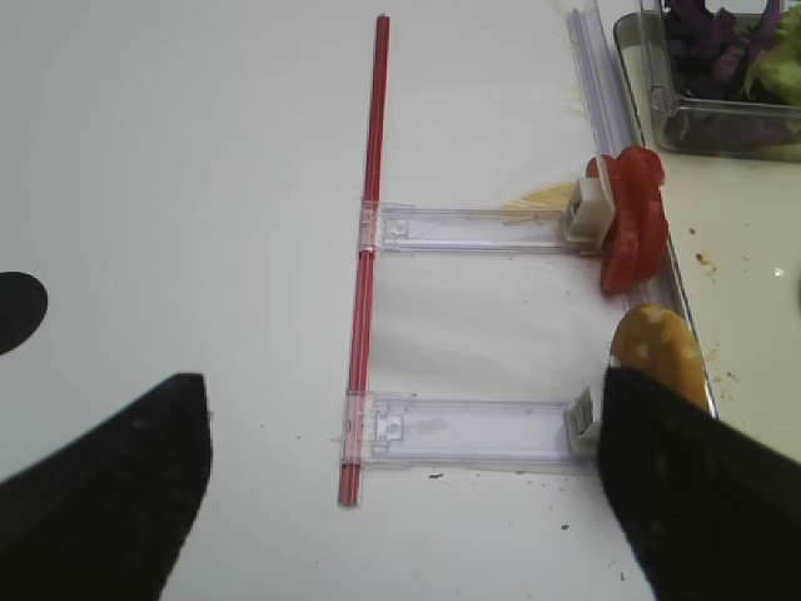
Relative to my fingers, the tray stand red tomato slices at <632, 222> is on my right.
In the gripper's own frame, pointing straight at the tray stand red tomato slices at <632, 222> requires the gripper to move down.
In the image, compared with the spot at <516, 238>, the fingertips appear lower.
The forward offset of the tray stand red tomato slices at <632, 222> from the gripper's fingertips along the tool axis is 24 centimetres.
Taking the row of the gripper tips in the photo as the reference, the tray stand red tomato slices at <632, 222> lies above it.
